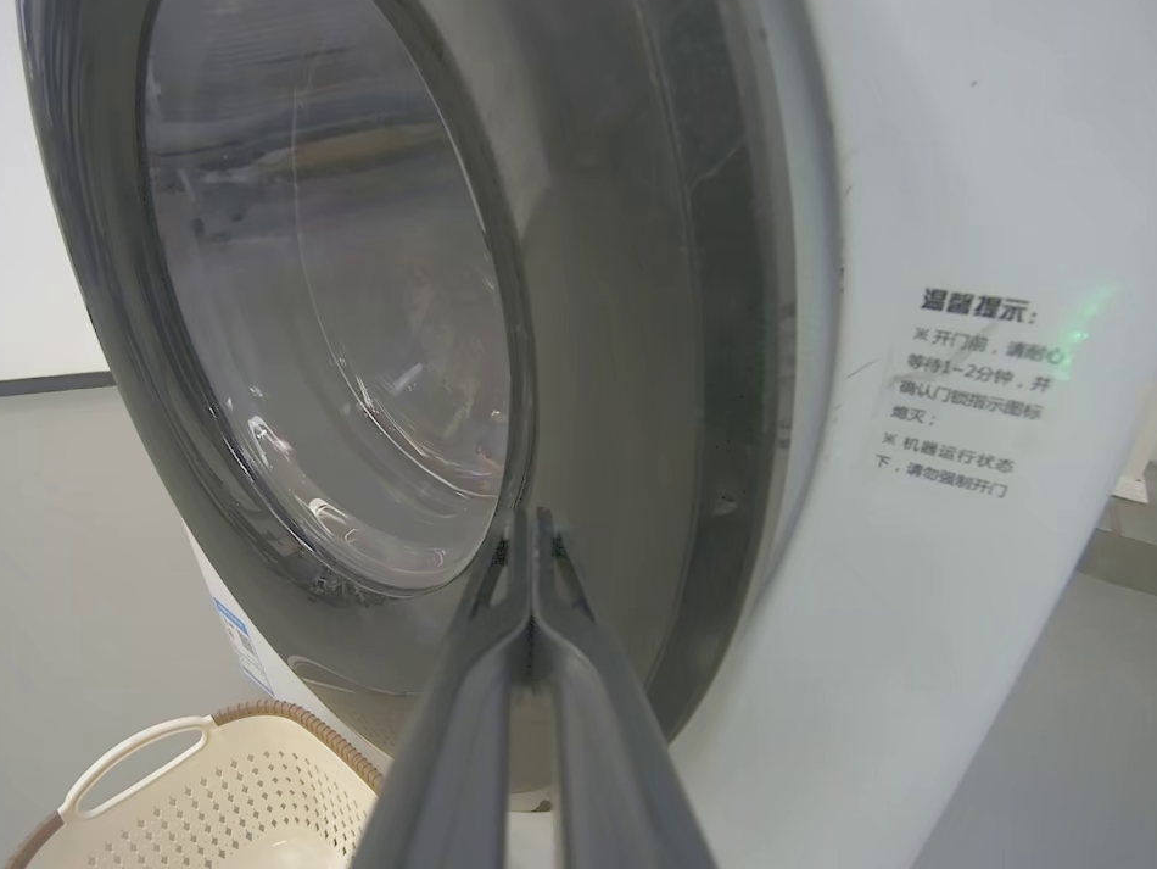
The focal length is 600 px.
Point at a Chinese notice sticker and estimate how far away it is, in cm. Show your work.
Location: (979, 371)
Edges: (950, 489), (993, 295)
Apparent span = √((993 − 950)² + (489 − 295)²) = 199 px
Actual span ≈ 3.6 cm
Depth = focal length × actual span ÷ apparent span = 600 × 3.6 ÷ 199 = 10.9 cm
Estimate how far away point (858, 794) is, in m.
0.144
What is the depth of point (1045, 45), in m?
0.081
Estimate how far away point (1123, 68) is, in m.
0.077
